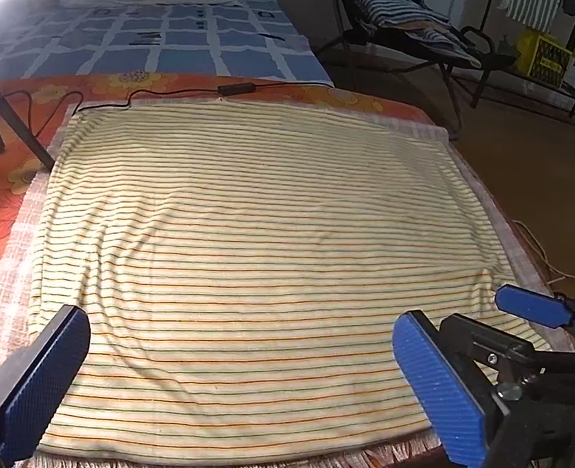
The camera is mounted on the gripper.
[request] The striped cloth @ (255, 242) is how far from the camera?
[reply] 375 mm
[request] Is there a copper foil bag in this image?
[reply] no
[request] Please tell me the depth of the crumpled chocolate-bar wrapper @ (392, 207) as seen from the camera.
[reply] not in frame
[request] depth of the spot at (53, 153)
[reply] 400 mm
